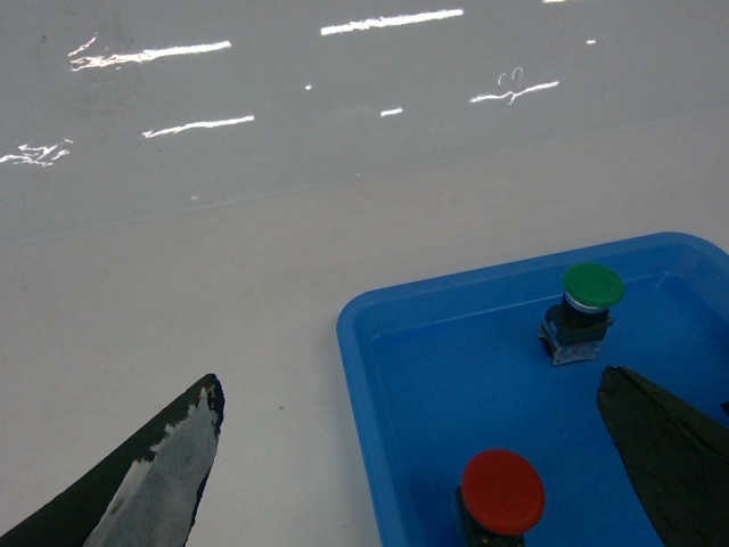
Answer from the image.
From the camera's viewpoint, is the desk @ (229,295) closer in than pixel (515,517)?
No.
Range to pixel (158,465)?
About 7.5 centimetres.
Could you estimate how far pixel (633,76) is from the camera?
About 57.2 centimetres.
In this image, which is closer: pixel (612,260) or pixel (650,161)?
Pixel (612,260).
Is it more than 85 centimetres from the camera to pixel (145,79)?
No.
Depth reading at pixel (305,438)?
About 31.8 centimetres.
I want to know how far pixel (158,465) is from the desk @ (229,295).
About 35.8 centimetres.
